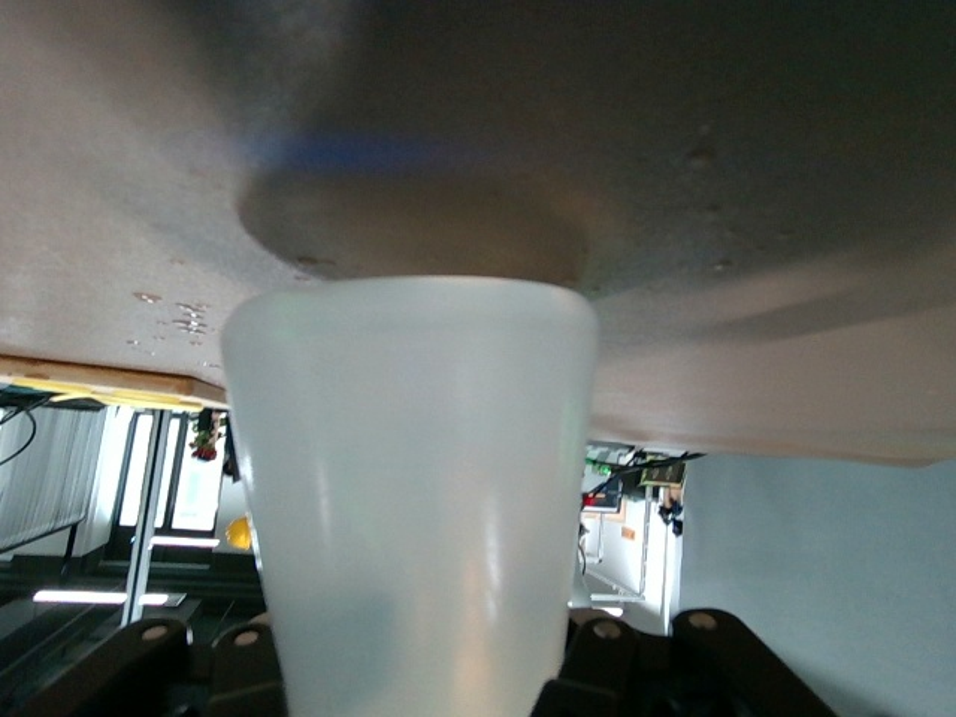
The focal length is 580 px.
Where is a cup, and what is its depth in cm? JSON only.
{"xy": [410, 411], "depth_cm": 8.4}
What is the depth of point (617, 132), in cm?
5.8
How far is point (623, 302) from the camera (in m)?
0.122
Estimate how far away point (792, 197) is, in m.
0.068
